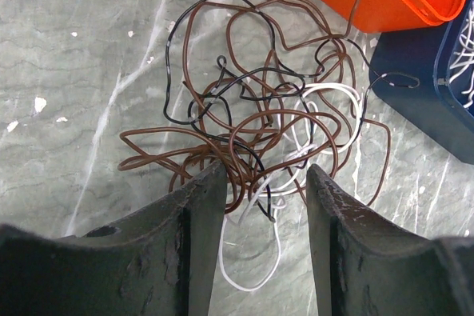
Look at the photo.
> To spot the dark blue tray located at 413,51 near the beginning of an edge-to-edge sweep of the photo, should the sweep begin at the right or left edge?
right
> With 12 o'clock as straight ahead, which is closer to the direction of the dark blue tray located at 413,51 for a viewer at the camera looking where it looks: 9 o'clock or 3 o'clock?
3 o'clock
